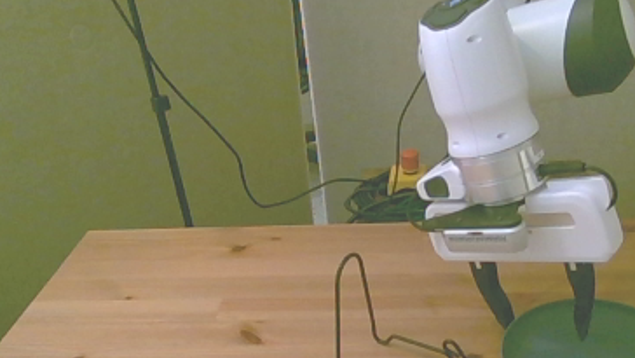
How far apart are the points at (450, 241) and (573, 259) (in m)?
0.134
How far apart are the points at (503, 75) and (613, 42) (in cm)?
10.7
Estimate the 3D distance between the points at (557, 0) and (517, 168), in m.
0.161
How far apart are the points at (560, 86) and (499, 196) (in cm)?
12.1
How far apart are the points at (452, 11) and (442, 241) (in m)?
0.241
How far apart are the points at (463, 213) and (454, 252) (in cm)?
4.9
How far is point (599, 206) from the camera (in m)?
0.607
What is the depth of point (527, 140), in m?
0.617
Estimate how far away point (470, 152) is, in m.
0.617
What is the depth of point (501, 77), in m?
0.585
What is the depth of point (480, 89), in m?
0.585
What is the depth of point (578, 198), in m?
0.608
